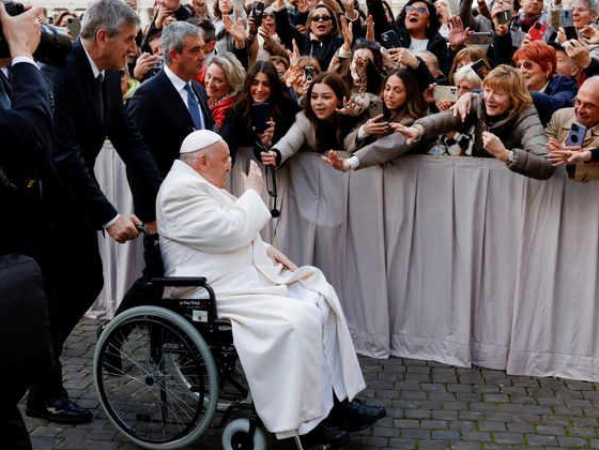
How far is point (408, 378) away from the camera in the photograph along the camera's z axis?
511 centimetres

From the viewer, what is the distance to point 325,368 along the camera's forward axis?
3906 millimetres

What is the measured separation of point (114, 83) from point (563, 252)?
303 cm

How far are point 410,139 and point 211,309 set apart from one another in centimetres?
195

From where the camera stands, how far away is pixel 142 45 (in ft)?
32.0

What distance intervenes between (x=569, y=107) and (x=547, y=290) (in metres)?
1.28

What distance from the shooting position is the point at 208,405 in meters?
3.83

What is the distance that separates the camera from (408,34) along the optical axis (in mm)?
8052

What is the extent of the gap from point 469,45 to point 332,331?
387cm

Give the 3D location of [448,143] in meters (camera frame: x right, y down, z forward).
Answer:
(1.09, -0.60, 5.61)

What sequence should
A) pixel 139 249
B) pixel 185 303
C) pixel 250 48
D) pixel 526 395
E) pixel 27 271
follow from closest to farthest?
pixel 27 271 < pixel 185 303 < pixel 526 395 < pixel 139 249 < pixel 250 48

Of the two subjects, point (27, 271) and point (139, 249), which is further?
point (139, 249)

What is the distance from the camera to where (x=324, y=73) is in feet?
18.3

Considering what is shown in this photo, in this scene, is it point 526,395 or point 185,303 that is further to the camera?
point 526,395

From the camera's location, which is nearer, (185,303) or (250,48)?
(185,303)

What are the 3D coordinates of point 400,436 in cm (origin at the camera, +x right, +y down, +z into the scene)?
(55, 115, 423)

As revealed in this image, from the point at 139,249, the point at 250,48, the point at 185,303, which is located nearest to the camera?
the point at 185,303

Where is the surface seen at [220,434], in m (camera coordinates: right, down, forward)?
(-0.43, 1.16, 4.30)

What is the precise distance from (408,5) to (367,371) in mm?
4180

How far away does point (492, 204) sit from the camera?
515 centimetres

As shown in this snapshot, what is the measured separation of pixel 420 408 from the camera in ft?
15.1

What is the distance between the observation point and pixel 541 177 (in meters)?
4.74

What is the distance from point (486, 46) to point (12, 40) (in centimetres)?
507
